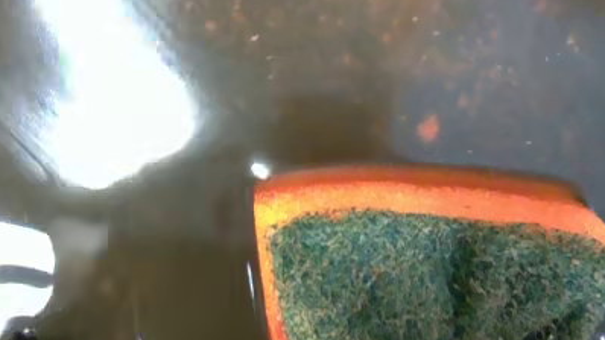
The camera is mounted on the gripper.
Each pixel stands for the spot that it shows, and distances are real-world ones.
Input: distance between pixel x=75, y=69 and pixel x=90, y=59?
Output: 0.3 centimetres
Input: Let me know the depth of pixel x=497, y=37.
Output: 9.2 centimetres
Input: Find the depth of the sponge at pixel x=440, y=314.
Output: 8.4 centimetres
